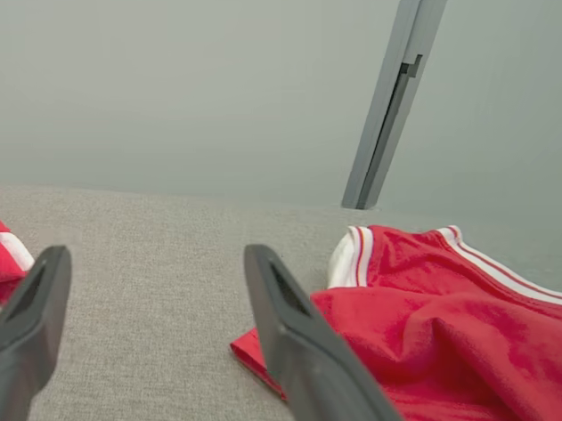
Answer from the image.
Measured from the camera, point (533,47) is 0.754 m away.
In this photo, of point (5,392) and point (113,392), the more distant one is point (113,392).
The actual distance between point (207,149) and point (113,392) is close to 0.536 m.
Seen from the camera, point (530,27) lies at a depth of 0.737 m.
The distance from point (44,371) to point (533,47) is 0.843 m.
